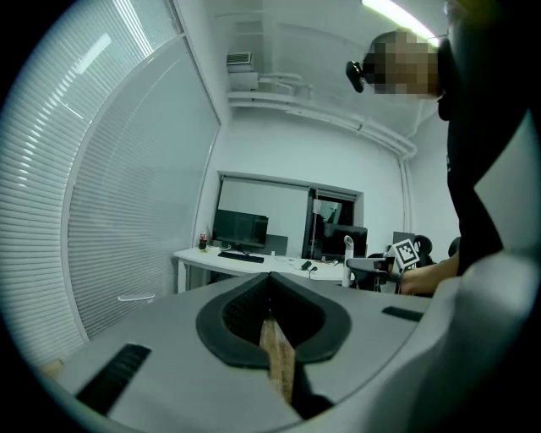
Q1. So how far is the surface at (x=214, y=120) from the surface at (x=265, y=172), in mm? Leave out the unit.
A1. 894

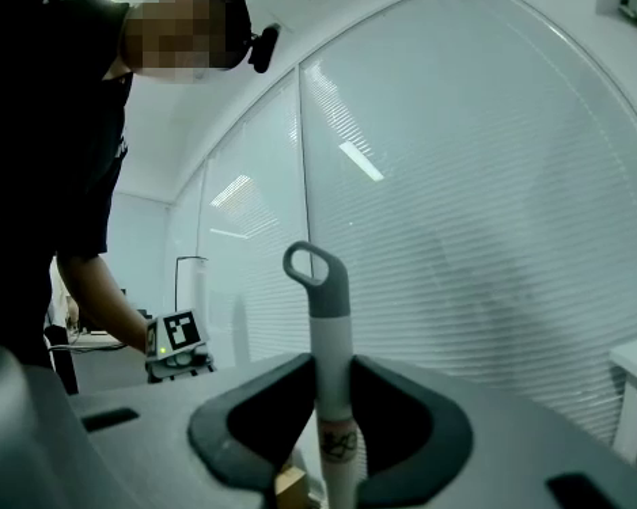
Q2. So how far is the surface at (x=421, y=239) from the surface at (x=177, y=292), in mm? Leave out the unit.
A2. 958

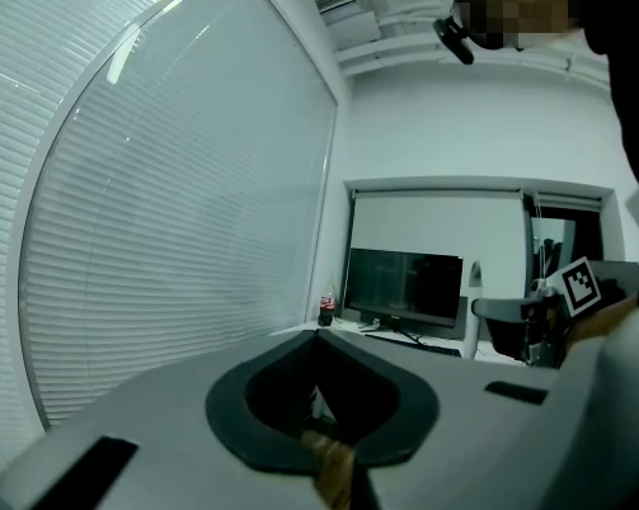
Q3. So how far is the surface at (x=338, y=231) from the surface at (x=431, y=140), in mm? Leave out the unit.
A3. 920

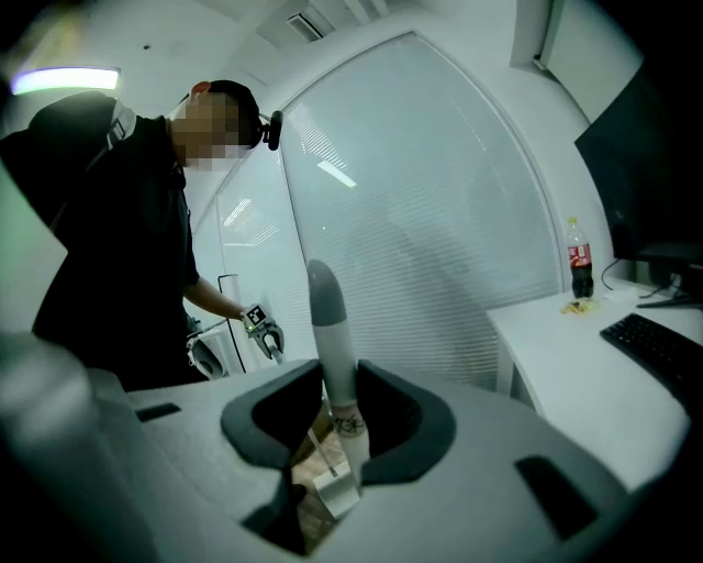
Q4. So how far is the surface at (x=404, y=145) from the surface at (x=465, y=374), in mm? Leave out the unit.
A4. 1035

